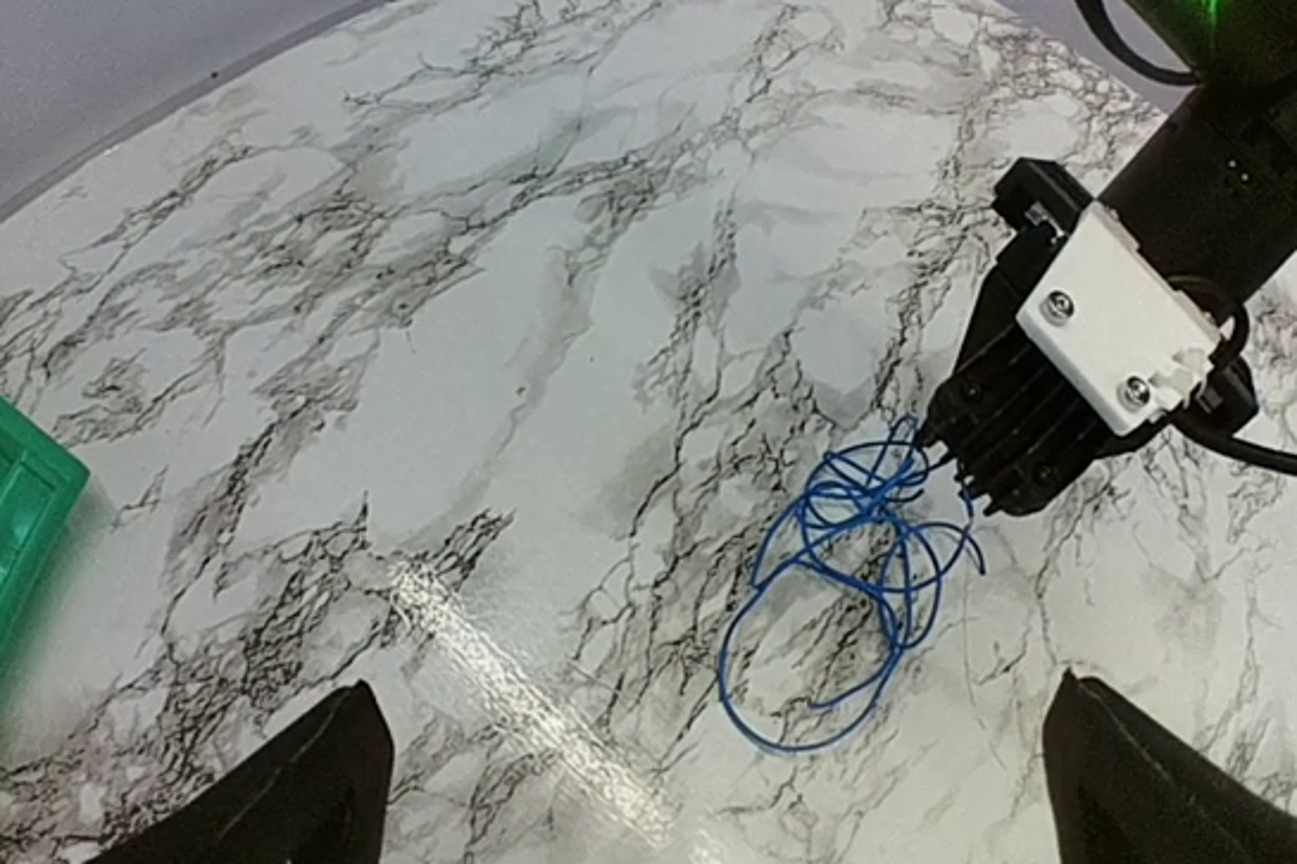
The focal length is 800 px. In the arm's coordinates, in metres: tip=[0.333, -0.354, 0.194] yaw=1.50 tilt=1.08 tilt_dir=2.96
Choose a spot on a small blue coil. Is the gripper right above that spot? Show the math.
Small blue coil: at (862, 491)
Spot straight below the gripper: (615, 801)
Gap right in the picture ≈ 0.097 m
Gap up in the picture ≈ 0.123 m
Picture right, in the arm's axes = (cos(yaw), sin(yaw)) = (cos(1.50), sin(1.50)) = (0.071, 0.997)
Picture up, in the arm's axes = (-sin(yaw), cos(yaw)) = (-0.997, 0.071)
Move = gap right × picture right + gap up × picture up = 0.097 × (0.071, 0.997) + 0.123 × (-0.997, 0.071) = (-0.116, 0.105) m
New position = tip + move = (0.333, -0.354) + (-0.116, 0.105) = (0.217, -0.249) m
Distance to move = √((-0.116)² + 0.105²) = 0.156 m
Lined up (within 0.02 m)? 0.156 ≥ 0.02, so no
